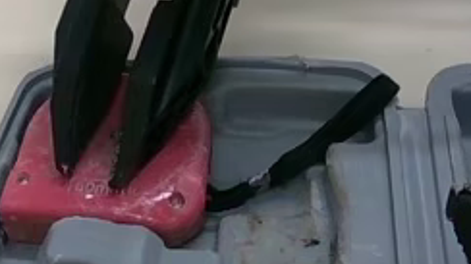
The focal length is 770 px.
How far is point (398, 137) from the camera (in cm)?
21.9
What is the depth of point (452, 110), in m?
0.221
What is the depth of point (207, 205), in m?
0.219
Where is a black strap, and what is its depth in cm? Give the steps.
Pixel: (365, 106)
Opposite edges: (213, 211), (397, 87)
Apparent span = √((397 - 213)² + (211 - 87)²) = 222 px
True span ≈ 6.5 cm
Distance from the camera = focal length · true span / apparent span = 770 · 6.5 / 222 = 22.5 cm
